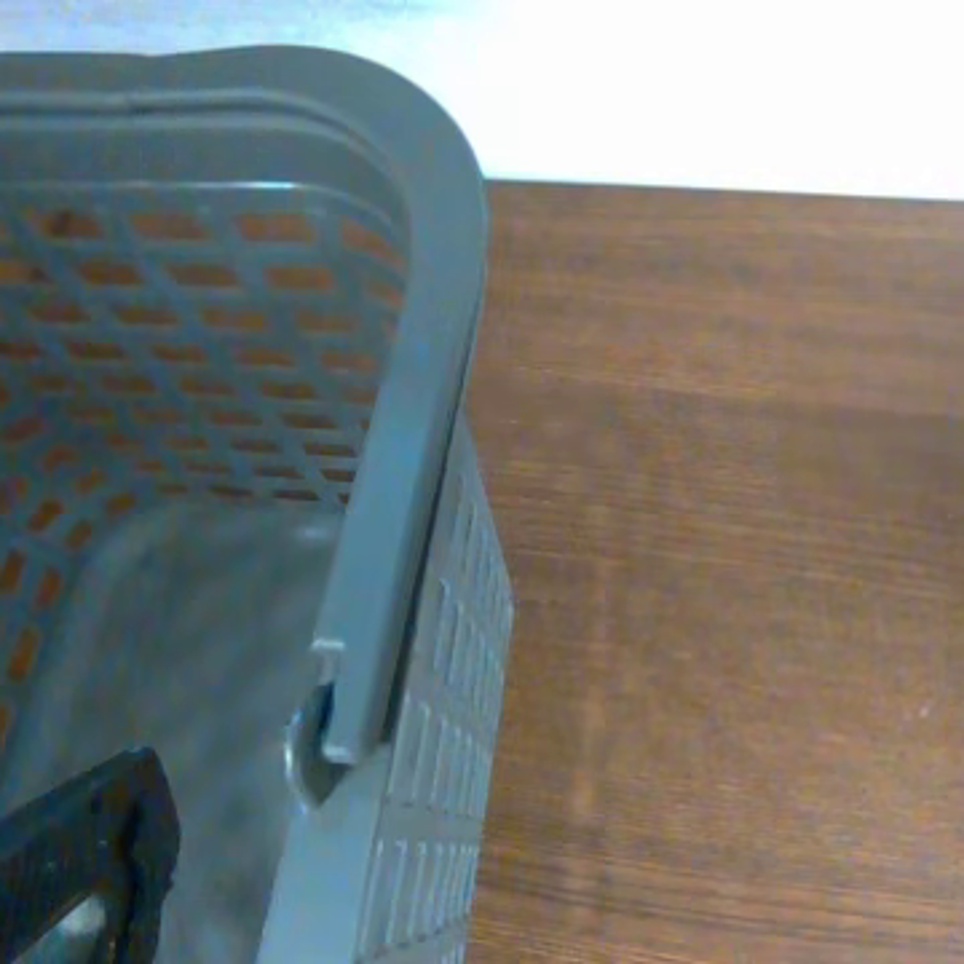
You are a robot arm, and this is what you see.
> Please say if the grey basket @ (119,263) is on the left or right of the tool. Reply in plain English.
Measured against the claw, the grey basket lies left.
> Looking down the gripper's axis, how far ahead of the tips is the grey basket? Reply in plain English.
Depth-wise, along the approach, the grey basket lies in front of the fingers by 10.3 in.
